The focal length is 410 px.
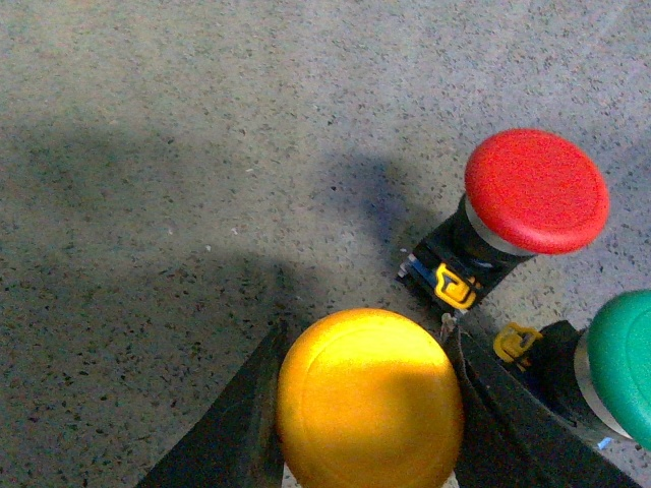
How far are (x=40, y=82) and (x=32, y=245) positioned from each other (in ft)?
0.32

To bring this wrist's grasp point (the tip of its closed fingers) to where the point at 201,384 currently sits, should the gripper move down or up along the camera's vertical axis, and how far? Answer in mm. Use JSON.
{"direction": "down", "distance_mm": 28}

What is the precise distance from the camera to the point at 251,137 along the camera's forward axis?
0.20 metres

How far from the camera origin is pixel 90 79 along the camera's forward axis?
0.21 meters

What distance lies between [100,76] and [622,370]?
25.2 centimetres

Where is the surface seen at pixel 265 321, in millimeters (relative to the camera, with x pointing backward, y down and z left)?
(-161, 28, 23)

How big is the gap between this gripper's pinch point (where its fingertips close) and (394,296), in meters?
0.07

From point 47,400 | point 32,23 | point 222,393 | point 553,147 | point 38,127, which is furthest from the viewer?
point 32,23

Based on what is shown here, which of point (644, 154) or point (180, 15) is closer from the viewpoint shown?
point (644, 154)

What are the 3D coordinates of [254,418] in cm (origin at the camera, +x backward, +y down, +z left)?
(-7.0, 2.9, 1.2)

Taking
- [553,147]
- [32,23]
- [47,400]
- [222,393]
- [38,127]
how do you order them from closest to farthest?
[222,393] < [553,147] < [47,400] < [38,127] < [32,23]

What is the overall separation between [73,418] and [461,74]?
9.65 inches

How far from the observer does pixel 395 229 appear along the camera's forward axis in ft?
0.60

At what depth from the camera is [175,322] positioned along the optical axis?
0.519ft

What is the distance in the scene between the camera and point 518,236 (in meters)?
0.10

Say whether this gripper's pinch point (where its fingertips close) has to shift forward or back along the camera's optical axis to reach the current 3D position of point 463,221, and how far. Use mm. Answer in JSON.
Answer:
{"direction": "forward", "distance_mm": 22}

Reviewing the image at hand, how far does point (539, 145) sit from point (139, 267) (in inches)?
5.95

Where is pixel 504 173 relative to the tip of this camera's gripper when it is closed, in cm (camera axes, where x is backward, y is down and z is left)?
(-0.4, -4.1, -3.8)

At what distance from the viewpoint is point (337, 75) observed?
223 millimetres

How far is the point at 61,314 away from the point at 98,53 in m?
0.15

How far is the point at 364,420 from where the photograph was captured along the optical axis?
3.07 inches

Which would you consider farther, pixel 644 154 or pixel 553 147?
pixel 644 154

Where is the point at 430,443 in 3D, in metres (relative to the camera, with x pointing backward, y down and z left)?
(-0.077, 0.037, -0.020)

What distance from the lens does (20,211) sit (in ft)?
0.58

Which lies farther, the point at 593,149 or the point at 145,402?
the point at 593,149

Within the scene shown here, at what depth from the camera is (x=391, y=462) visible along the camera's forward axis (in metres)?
0.08

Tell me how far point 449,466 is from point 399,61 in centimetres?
21.4
